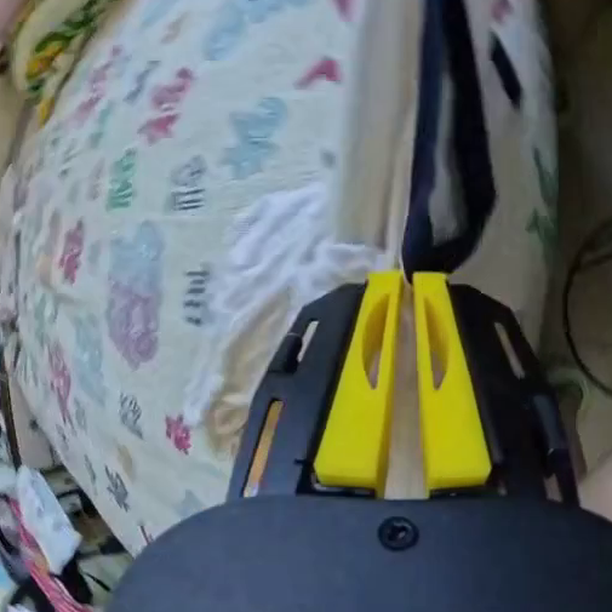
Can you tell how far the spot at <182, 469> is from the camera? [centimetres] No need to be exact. Approx. 47 centimetres
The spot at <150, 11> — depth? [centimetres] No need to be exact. Approx. 62 centimetres
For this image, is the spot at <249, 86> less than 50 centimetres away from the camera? Yes
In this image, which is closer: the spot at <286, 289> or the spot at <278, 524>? The spot at <278, 524>
